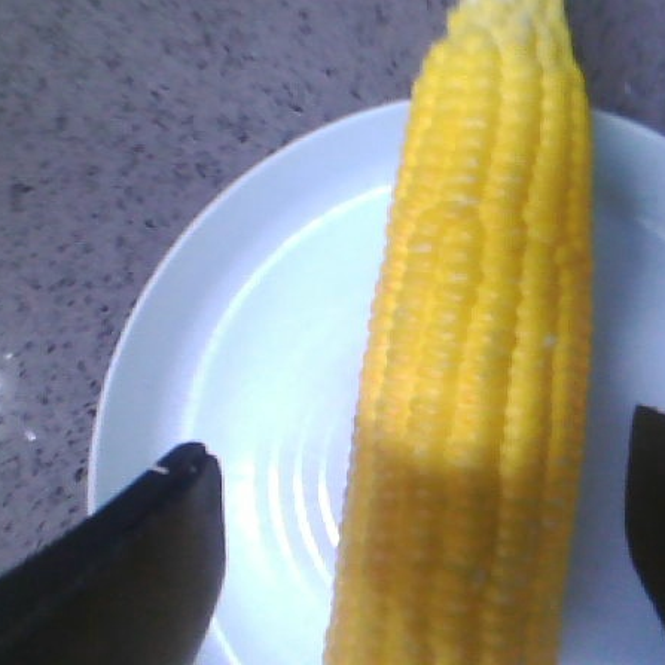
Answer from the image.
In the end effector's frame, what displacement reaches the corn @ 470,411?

right: 0.007 m, up: 0.004 m, forward: 0.019 m

